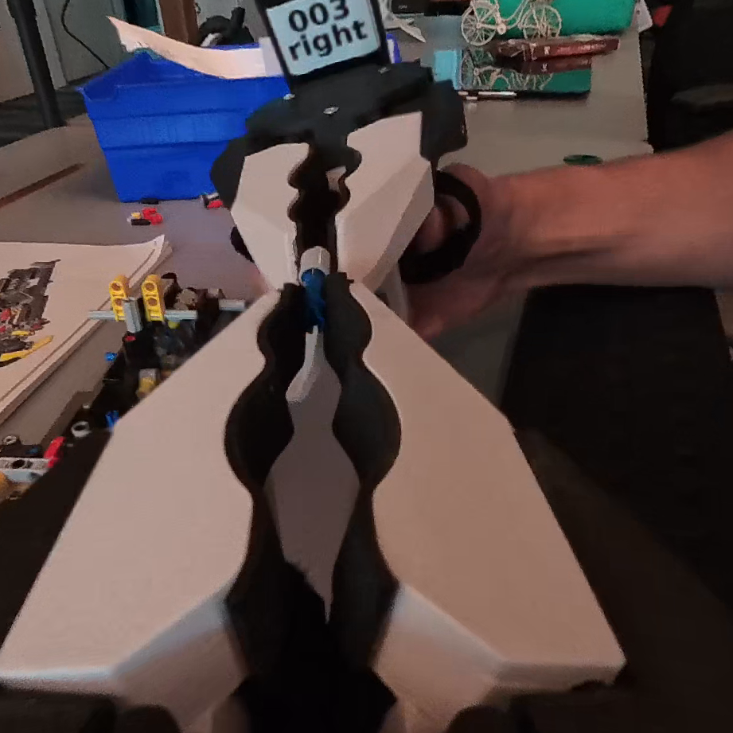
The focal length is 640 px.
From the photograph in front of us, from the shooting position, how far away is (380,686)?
19.2 cm

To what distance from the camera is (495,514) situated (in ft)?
0.273

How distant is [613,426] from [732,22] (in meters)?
1.240

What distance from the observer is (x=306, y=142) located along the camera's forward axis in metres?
0.238

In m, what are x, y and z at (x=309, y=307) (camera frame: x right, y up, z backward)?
(-0.013, 0.013, -0.141)

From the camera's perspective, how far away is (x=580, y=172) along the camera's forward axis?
12.70 inches

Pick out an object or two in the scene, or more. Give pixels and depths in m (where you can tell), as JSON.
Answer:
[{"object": "blue bin", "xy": [170, 126], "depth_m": 0.545}, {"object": "small blue pin", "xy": [310, 302]}]

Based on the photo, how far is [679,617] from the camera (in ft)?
0.237

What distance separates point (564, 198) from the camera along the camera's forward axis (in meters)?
0.314

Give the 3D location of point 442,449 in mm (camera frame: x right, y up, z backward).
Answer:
(11, -12, -94)

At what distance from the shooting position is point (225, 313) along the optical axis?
389 mm

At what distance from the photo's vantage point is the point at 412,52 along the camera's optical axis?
4.188 ft
